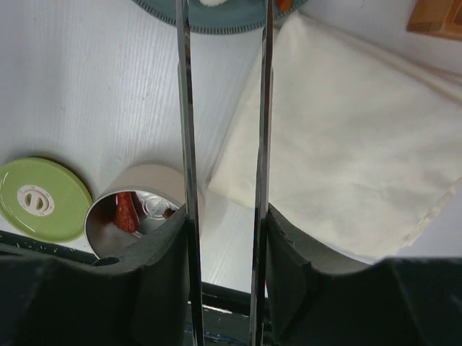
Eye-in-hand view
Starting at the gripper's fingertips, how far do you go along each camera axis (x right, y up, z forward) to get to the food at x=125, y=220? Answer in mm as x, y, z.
(-116, -35, 166)
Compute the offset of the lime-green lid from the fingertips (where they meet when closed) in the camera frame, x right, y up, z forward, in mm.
(-215, -16, 177)
